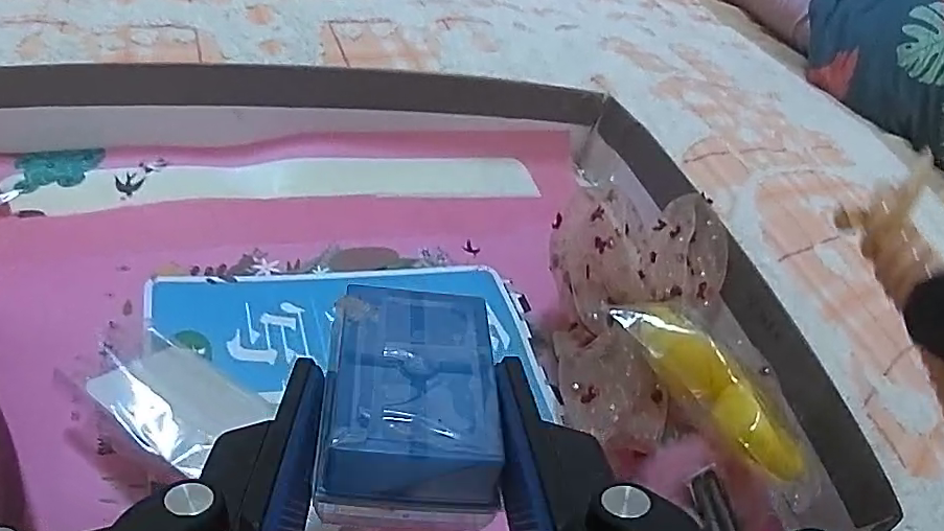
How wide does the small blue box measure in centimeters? 2.9cm
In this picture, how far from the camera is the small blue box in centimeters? 9.8cm
